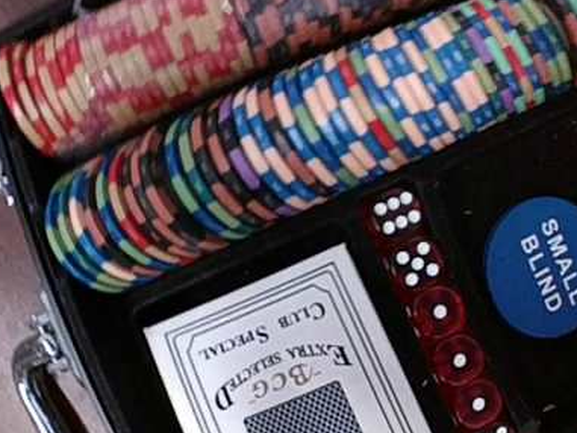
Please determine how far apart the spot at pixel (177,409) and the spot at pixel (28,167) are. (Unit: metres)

0.081 metres

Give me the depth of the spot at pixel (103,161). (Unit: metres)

0.137 metres

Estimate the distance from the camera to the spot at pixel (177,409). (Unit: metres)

0.138 metres

